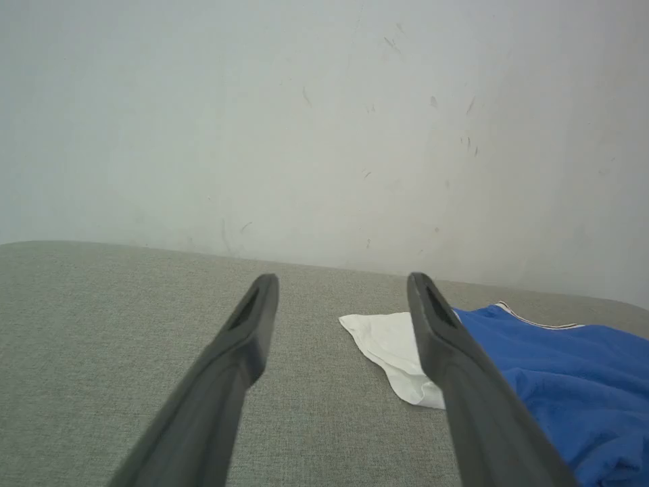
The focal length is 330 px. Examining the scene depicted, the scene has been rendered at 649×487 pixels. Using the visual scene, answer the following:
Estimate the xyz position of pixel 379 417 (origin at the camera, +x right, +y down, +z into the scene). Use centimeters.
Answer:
(4.3, 13.6, 24.8)

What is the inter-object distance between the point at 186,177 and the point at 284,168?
0.164 m

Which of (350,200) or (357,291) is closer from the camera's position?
(357,291)

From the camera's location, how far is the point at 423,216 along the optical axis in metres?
0.609

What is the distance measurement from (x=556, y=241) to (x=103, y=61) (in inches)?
33.31

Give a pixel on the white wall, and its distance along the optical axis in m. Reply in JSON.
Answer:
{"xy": [330, 135], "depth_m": 0.552}

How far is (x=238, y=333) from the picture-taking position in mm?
80

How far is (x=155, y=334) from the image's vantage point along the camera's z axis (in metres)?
0.308

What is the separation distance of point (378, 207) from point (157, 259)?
360mm

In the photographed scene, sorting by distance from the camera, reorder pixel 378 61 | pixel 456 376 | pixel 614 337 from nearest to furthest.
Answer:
1. pixel 456 376
2. pixel 614 337
3. pixel 378 61

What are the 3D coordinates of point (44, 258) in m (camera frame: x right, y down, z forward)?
(-0.340, 0.018, 0.424)

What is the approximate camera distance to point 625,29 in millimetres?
475

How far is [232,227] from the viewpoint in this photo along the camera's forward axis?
61.9 centimetres

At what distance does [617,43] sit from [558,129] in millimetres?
153

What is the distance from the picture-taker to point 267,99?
1.739 ft

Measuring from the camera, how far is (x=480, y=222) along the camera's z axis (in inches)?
24.16

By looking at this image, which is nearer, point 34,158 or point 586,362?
point 586,362

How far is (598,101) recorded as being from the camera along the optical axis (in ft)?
1.714
